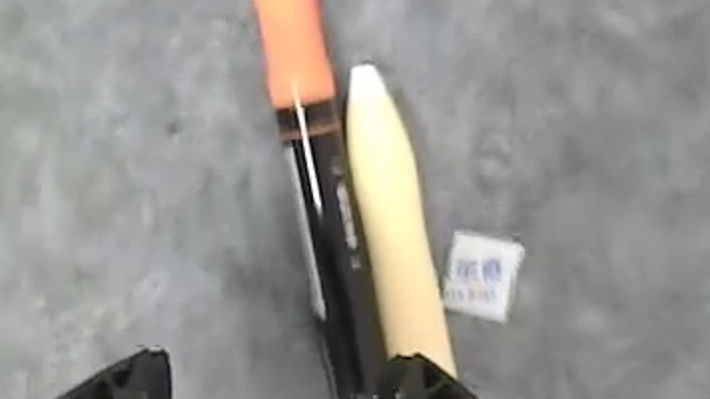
Question: Can I get the width of the small white label? (in centimeters) Reply in plain English.
Answer: It's about 1.3cm across.

Question: What's the distance from my viewpoint to the cream pen located at (x=395, y=226)? (in centimeters) Reply in plain English.
Answer: That's 14.7cm.

Question: Estimate the distance that separates the orange-capped black pen located at (x=316, y=216) and the cream pen located at (x=395, y=226). (in centimeters) Reply in plain English.
Answer: They're about 1.3cm apart.

